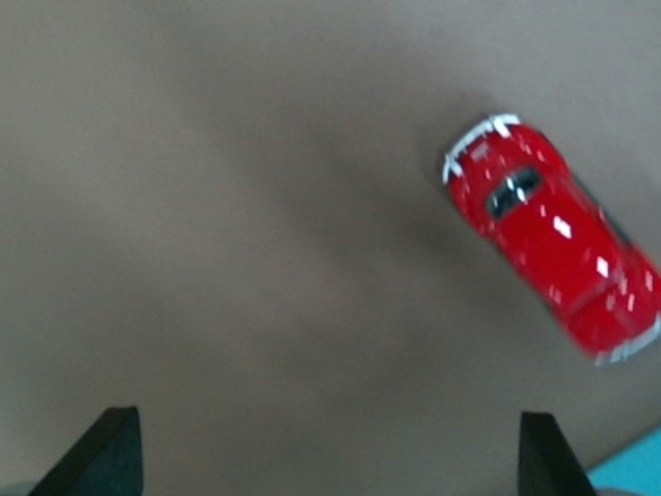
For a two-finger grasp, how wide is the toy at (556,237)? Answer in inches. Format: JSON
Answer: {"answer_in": 1.5}
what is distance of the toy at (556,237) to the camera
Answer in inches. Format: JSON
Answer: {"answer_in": 9.3}
